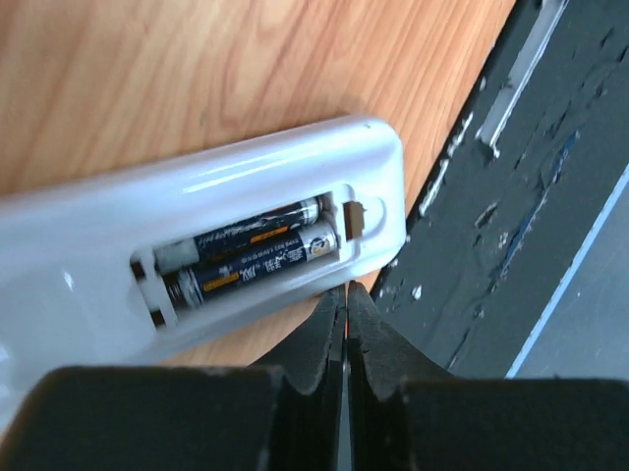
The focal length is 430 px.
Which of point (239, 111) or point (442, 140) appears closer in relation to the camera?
point (239, 111)

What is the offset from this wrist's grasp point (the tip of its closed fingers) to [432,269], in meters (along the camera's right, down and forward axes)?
(0.037, -0.005, 0.022)

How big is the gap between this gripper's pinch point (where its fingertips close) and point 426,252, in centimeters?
3.9

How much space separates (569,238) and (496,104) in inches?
3.82

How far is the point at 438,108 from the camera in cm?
14.3

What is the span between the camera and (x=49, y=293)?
9.0 cm

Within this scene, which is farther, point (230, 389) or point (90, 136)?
point (90, 136)

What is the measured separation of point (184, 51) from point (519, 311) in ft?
0.63

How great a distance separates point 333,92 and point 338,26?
1.7cm

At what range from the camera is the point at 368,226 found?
12.9 cm

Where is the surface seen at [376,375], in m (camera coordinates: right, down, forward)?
(0.011, 0.024, 0.072)

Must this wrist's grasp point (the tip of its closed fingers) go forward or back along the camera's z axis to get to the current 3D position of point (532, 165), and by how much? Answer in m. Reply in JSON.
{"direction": "forward", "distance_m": 0.024}

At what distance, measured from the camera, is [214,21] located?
103 mm

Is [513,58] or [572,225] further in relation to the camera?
[572,225]

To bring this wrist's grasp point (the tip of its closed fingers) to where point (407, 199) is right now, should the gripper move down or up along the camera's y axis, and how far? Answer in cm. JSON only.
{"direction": "up", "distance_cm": 3.2}

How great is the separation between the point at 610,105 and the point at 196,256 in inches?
7.47

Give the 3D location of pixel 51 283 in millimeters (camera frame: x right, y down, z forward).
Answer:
(-53, 10, 89)

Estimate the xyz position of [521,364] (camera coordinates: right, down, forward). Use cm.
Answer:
(11.9, 7.4, 23.3)

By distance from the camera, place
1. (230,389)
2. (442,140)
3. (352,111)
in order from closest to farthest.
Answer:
(230,389), (352,111), (442,140)

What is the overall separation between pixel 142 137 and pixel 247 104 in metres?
0.03

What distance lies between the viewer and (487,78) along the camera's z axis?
14.7cm

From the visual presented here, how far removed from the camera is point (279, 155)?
108 millimetres

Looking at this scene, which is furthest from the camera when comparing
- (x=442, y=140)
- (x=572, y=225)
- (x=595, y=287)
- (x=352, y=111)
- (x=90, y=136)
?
(x=595, y=287)

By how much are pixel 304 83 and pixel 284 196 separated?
34mm

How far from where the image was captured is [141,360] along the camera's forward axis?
0.346 ft

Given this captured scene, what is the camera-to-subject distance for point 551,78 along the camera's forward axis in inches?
6.28

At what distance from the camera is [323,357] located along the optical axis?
8.4 centimetres
